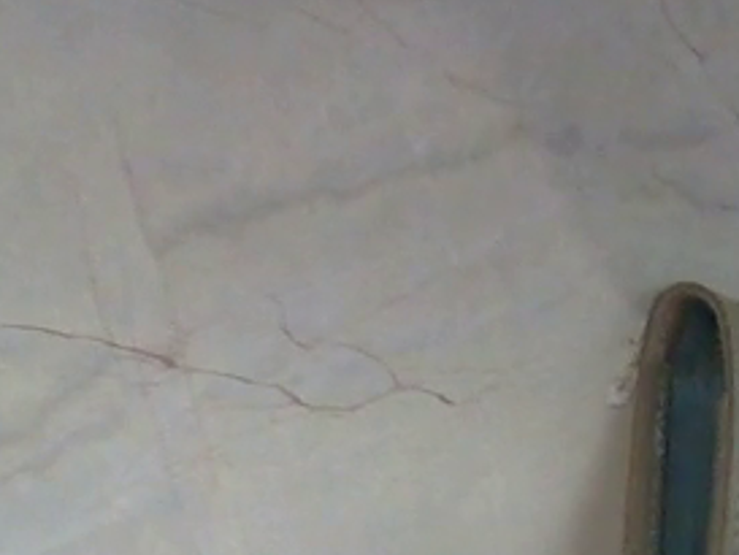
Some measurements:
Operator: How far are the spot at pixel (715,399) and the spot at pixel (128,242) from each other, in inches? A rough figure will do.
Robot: roughly 4 in
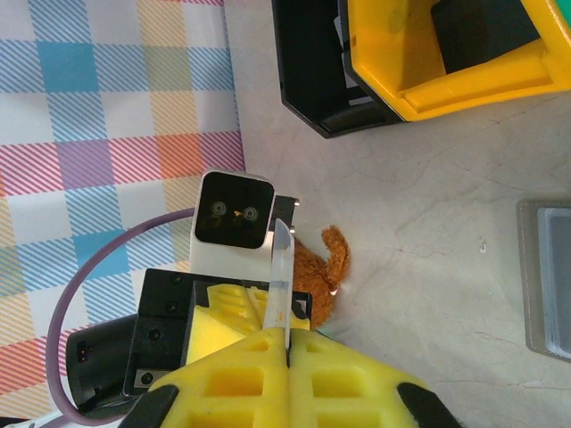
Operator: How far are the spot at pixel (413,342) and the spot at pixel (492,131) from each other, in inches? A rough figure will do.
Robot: roughly 8 in
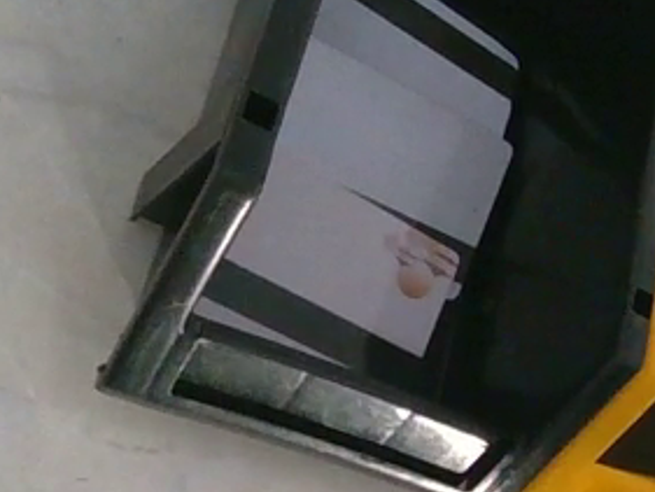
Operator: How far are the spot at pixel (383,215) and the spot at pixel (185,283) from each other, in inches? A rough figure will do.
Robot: roughly 4 in
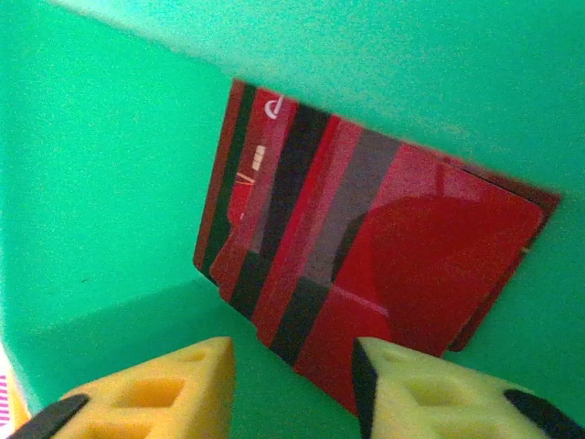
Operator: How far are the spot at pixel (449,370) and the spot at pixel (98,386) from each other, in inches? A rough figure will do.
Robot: roughly 3 in
